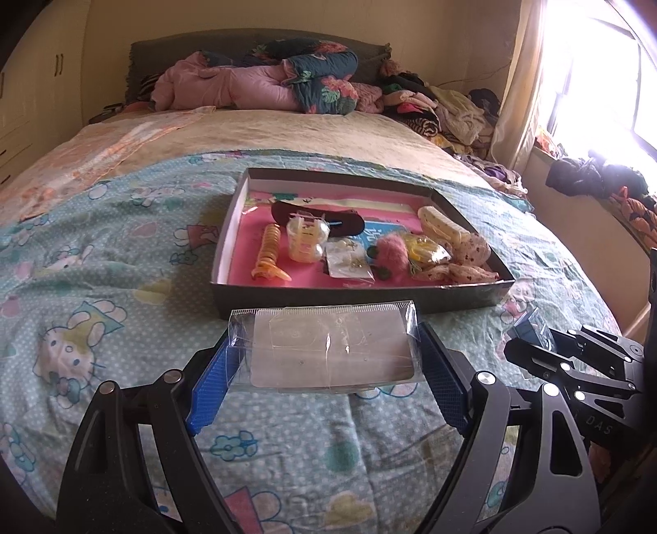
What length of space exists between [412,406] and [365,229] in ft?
0.711

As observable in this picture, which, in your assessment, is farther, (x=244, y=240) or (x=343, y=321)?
(x=244, y=240)

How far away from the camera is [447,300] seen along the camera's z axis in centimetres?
21.2

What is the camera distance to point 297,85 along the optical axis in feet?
3.306

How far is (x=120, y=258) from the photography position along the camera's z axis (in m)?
0.203

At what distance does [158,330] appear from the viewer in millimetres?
157

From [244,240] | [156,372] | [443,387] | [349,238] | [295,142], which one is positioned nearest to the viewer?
[443,387]

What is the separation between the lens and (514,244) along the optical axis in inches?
14.80

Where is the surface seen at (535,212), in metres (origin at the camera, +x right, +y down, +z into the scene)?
(1.498, -0.350, 1.343)

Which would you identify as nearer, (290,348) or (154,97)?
(290,348)

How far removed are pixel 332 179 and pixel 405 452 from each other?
342 mm

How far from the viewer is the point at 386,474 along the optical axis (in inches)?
4.56

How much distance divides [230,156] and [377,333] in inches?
18.18

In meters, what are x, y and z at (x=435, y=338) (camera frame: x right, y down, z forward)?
(0.045, 0.032, 0.095)

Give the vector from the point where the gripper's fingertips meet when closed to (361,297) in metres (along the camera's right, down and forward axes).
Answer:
(0.025, -0.008, 0.056)

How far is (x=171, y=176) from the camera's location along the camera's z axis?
14.00 inches

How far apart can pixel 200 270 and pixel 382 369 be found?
0.186 metres

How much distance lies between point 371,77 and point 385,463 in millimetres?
2220

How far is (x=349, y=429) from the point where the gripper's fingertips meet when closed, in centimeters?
7.5

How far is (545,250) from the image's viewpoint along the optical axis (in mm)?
398

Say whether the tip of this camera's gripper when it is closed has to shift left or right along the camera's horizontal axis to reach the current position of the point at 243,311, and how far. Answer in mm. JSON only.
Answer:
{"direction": "left", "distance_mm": 38}

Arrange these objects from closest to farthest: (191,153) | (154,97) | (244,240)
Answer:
1. (244,240)
2. (191,153)
3. (154,97)

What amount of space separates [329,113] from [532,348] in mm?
1265

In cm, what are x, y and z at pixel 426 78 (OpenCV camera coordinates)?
(94.3, -174.8, 181.8)

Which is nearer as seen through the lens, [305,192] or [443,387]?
[443,387]

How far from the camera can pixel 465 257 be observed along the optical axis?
258mm

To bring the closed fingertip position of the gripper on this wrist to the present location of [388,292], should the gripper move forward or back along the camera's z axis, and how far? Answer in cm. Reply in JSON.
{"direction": "forward", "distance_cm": 5.8}
